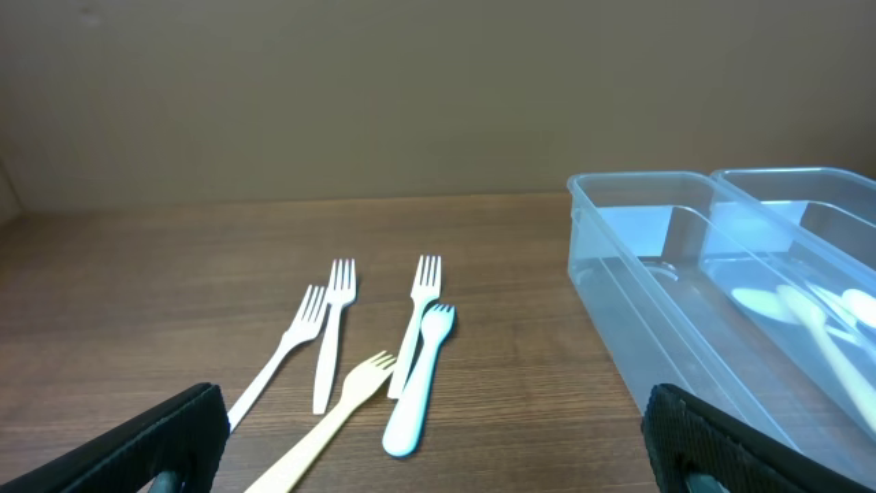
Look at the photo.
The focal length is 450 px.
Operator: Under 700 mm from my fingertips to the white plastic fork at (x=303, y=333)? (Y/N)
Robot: Y
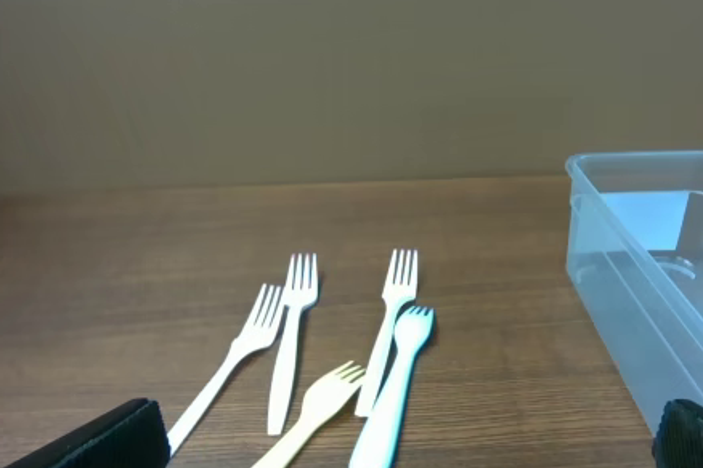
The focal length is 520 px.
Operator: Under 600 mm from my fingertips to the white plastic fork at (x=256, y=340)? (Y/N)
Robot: Y
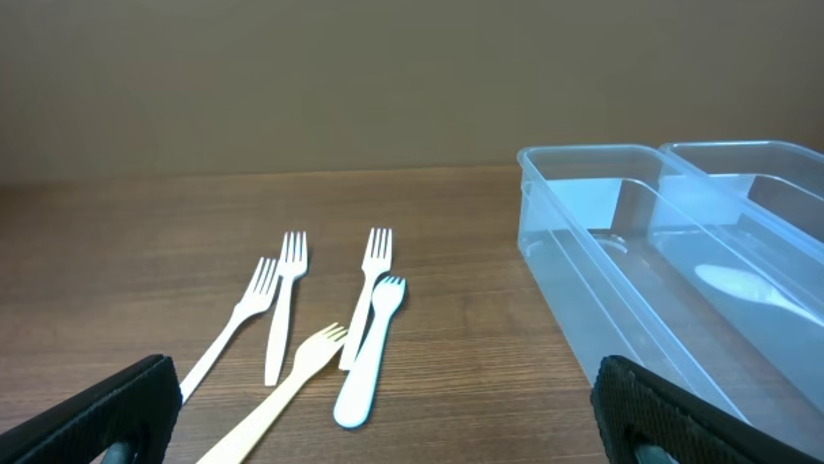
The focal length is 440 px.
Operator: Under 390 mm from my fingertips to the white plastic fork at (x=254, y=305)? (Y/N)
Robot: Y
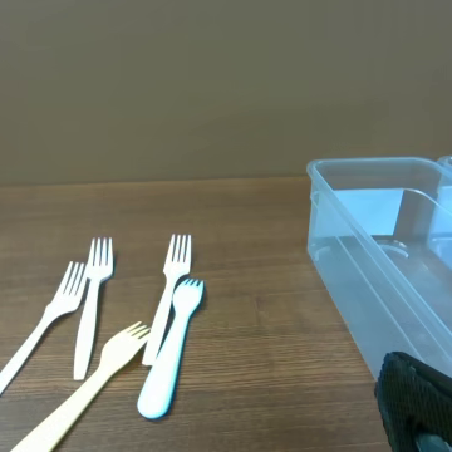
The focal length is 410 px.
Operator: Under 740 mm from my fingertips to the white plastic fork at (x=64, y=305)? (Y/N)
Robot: Y
